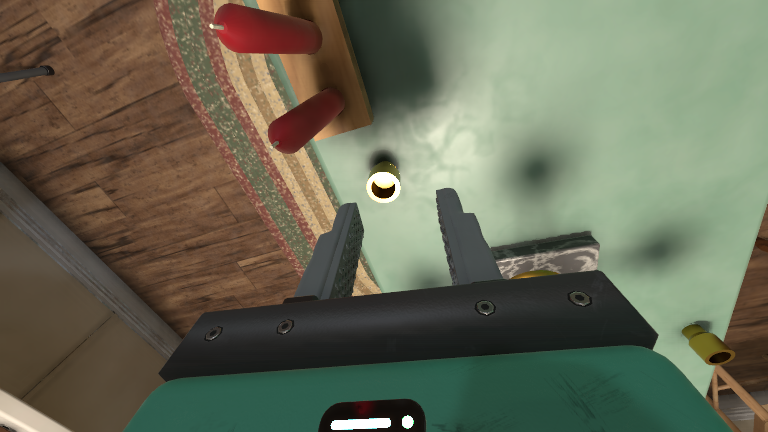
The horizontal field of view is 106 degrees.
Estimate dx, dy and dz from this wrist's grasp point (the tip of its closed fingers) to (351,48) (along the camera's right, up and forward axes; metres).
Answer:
(-0.033, 0.126, 0.059)

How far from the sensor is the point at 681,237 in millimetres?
299

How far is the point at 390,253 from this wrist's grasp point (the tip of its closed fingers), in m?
0.171

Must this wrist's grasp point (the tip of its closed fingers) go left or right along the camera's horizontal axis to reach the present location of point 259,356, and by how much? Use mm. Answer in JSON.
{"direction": "left", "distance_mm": 38}

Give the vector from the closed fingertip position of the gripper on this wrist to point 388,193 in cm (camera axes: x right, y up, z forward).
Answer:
(-0.4, 1.7, 9.6)

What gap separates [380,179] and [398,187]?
0.028 meters

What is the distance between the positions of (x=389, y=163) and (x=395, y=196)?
0.128ft

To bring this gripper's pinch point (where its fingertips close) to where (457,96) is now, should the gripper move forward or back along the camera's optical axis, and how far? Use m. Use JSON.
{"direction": "forward", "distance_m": 0.079}

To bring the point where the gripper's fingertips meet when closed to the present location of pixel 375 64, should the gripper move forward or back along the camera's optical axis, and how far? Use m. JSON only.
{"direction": "forward", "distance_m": 0.071}

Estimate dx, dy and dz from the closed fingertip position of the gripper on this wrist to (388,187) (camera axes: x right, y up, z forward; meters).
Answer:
(-0.004, 0.024, 0.107)

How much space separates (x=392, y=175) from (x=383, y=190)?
2.9 centimetres

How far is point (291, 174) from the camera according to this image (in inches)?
45.47

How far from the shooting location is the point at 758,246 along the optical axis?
1.159m

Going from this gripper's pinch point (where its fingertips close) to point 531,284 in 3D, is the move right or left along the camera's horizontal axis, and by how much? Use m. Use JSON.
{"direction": "right", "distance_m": 0.028}

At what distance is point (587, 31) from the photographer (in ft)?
0.711

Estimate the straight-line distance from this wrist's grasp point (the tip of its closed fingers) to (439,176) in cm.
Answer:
12.9

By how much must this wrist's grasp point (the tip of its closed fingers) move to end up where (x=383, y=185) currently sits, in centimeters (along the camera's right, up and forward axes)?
(-0.9, 2.6, 10.6)

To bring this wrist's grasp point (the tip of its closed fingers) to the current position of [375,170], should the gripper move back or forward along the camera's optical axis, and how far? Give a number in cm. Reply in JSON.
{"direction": "forward", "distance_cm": 8.4}

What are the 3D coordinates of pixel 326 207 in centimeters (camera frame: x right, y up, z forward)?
(-24.2, 3.6, 122.0)

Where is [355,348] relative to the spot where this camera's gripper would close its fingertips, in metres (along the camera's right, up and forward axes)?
(-0.015, -0.033, -0.099)
